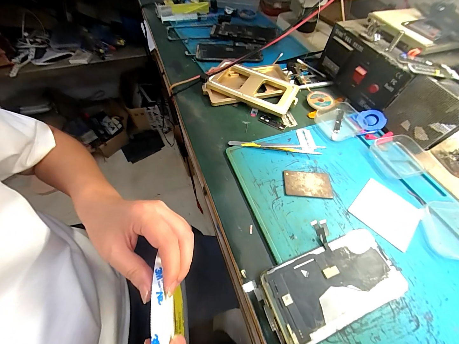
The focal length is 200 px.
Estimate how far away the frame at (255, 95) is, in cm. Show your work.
Edges: (202, 86), (297, 102)
True span parallel to the image plane: about 16.8 cm
Span in the image = sqrt((297 - 202)^2 + (102 - 86)^2) = 96 px
Distance from the camera = focal length * true span / span in the image = 200 * 16.8 / 96 = 35.0 cm
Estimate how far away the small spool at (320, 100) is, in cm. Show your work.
Edges: (306, 100), (334, 100)
True span parallel to the image plane: about 4.8 cm
Span in the image = 334 - 306 = 28 px
Distance from the camera = focal length * true span / span in the image = 200 * 4.8 / 28 = 34.3 cm
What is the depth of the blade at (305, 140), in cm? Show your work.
Edges: (301, 128), (310, 150)
True span parallel to the image plane: about 3.7 cm
Span in the image = sqrt((310 - 301)^2 + (150 - 128)^2) = 24 px
Distance from the camera = focal length * true span / span in the image = 200 * 3.7 / 24 = 30.8 cm
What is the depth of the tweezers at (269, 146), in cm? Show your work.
Edges: (228, 142), (319, 152)
True span parallel to the image plane: about 13.4 cm
Span in the image = sqrt((319 - 228)^2 + (152 - 142)^2) = 92 px
Distance from the camera = focal length * true span / span in the image = 200 * 13.4 / 92 = 29.1 cm
